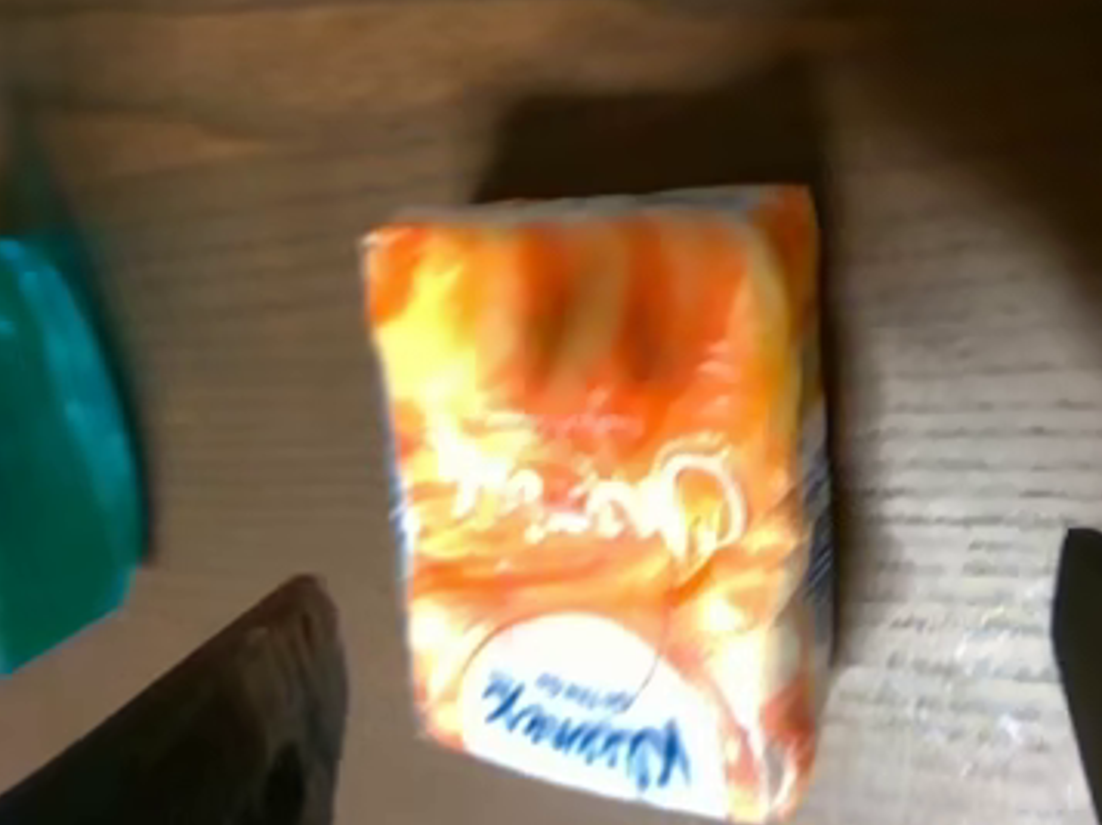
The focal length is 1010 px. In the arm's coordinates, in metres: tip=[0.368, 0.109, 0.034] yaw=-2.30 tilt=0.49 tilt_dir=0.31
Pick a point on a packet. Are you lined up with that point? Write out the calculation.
Packet: pixel (606, 480)
Going straight down, the gripper lands at: (729, 563)
Error right in the picture ≈ -0.014 m
Error up in the picture ≈ 0.008 m
Picture right, in the arm's axes = (cos(yaw), sin(yaw)) = (cos(-2.30), sin(-2.30)) = (-0.666, -0.746)
Picture up, in the arm's axes = (-sin(yaw), cos(yaw)) = (0.746, -0.666)
Move = error right × picture right + error up × picture up = -0.014 × (-0.666, -0.746) + 0.008 × (0.746, -0.666) = (0.015, 0.005) m
Target = tip + move = (0.368, 0.109) + (0.015, 0.005) = (0.383, 0.114) m
Length of the move = √(0.015² + 0.005²) = 0.016 m
Lined up (within 0.02 m)? 0.016 < 0.02, so yes
